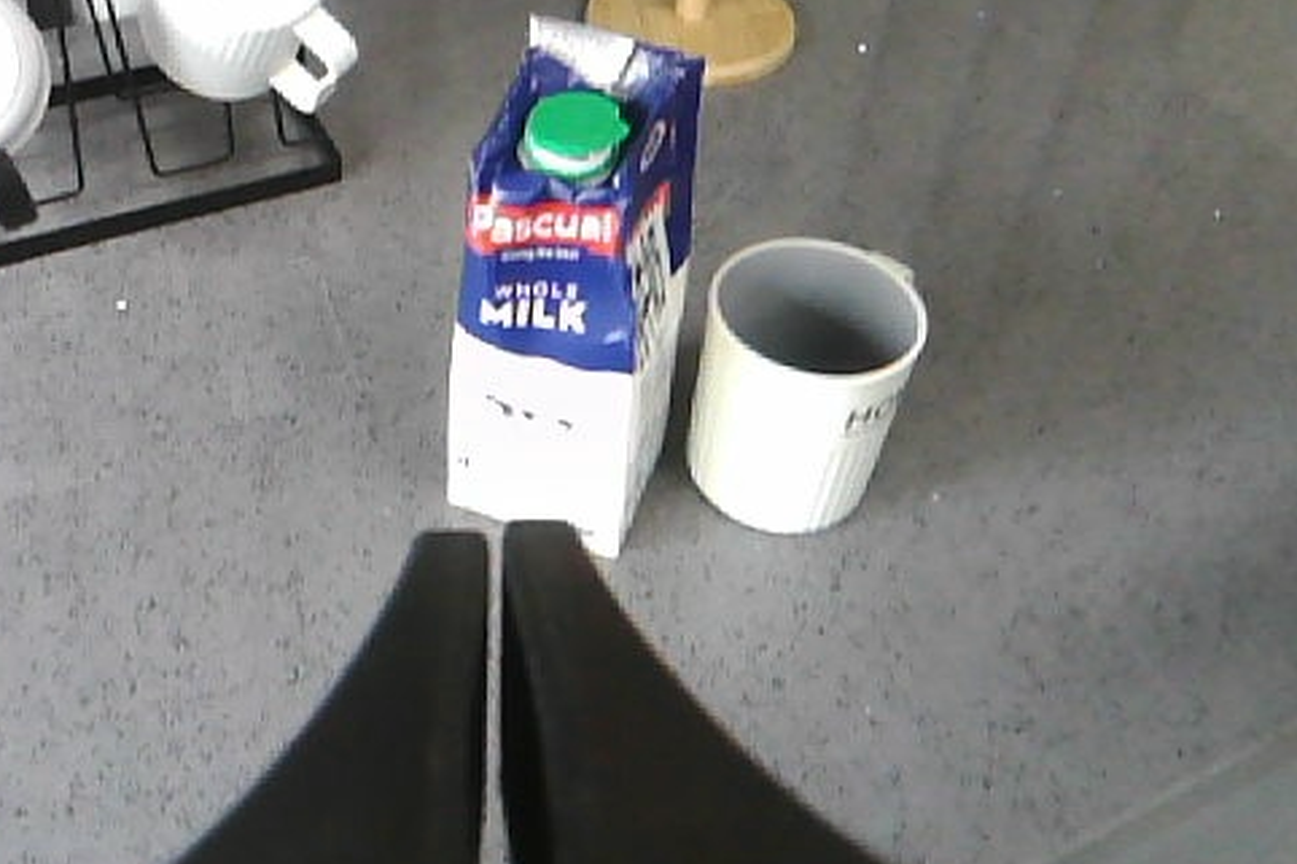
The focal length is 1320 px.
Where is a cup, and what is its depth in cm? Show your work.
Location: (813, 335)
Edge pixels: (784, 531), (829, 244)
Size in the image = √((829 − 784)² + (531 − 244)²) = 291 px
Actual size ≈ 11.8 cm
Depth = focal length × actual size ÷ size in the image = 1320 × 11.8 ÷ 291 = 53.5 cm
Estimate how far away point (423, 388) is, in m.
0.59
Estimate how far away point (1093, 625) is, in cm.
51.5
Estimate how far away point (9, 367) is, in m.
0.59
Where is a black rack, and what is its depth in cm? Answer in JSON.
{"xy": [133, 152], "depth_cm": 70.7}
